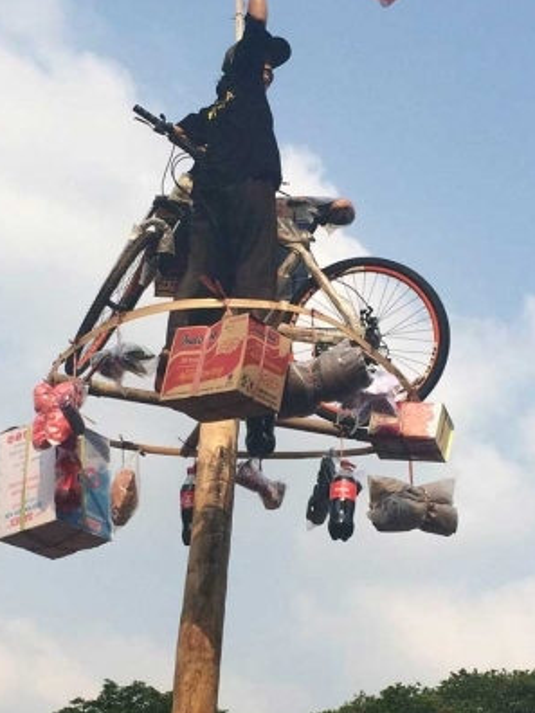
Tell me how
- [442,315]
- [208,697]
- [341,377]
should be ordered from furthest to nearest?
[442,315] > [341,377] > [208,697]

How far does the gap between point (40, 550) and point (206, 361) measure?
2.45 metres

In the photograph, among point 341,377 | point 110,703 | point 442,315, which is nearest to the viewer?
point 341,377

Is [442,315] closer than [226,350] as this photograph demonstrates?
No

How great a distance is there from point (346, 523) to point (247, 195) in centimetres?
253

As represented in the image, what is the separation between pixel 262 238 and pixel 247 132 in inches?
30.7

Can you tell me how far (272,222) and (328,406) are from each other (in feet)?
4.75

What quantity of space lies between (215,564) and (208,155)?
326 cm

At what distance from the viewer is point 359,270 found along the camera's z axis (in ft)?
35.9

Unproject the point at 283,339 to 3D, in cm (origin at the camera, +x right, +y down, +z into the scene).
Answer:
(10, -10, 817)

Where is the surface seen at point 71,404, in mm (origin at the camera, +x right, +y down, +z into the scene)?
(-1381, 337, 9117)

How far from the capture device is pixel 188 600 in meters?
7.68

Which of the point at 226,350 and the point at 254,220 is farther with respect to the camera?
the point at 254,220

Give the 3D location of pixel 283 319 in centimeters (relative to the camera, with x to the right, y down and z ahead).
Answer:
(12, -27, 971)

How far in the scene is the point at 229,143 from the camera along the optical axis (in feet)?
31.8

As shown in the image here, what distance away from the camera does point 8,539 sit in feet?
30.0

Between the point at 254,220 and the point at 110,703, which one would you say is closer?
the point at 254,220

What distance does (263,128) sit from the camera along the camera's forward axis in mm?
9840

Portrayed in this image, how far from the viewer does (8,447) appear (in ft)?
30.4

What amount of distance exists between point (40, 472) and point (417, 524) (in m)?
2.87

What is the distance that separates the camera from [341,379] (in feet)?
28.8

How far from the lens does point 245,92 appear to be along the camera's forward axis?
9.68 metres

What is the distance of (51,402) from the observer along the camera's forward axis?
909 centimetres
